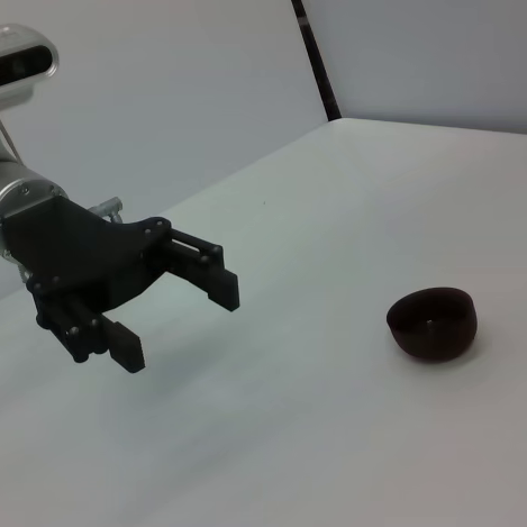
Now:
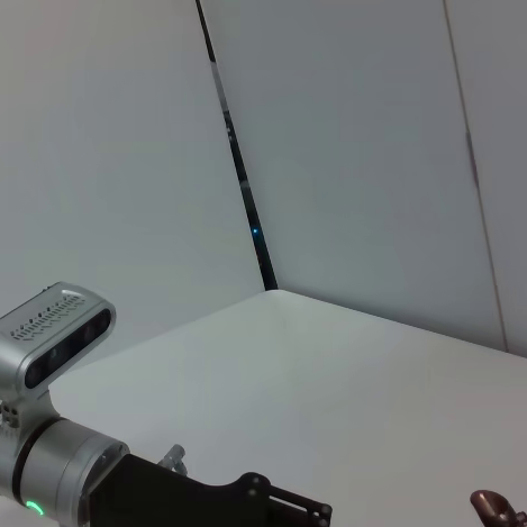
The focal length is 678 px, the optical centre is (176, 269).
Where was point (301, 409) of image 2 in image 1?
[381, 228]
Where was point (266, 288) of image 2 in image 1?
[329, 118]
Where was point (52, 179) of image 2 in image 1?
[95, 23]
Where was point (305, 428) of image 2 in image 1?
[386, 244]
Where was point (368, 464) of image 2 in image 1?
[457, 269]
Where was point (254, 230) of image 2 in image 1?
[314, 57]
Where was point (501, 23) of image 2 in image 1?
out of view
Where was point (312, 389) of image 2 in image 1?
[391, 207]
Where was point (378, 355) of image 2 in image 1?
[459, 166]
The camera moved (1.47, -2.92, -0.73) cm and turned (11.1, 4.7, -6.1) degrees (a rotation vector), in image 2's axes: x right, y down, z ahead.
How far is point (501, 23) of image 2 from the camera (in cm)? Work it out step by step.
Match in image 1: out of view, so can't triangulate
Depth by eye: about 51.6 cm
